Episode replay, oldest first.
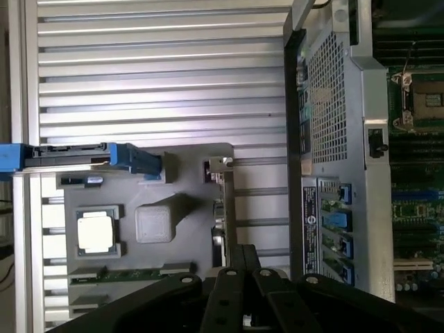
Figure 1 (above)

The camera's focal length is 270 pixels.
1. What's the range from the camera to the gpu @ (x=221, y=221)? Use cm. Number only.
27.6
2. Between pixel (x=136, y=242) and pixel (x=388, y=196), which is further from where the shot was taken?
pixel (x=136, y=242)
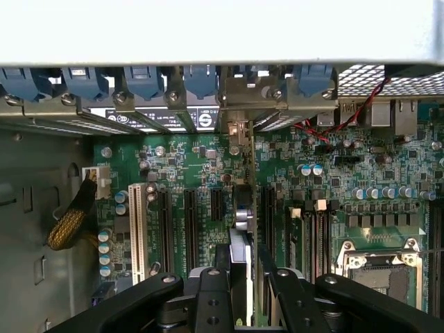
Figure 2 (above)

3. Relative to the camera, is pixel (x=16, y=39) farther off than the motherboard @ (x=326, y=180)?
no
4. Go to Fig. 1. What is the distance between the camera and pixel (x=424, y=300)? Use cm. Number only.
31.0
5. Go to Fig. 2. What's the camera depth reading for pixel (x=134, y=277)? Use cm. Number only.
20.9
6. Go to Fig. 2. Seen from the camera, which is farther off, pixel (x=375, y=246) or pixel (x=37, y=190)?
pixel (x=375, y=246)
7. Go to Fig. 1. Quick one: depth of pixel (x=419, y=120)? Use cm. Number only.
32.8
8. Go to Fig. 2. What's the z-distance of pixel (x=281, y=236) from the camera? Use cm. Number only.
22.3
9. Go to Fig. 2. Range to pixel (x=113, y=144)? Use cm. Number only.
21.4
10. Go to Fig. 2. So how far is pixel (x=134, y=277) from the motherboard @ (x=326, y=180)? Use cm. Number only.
17.0
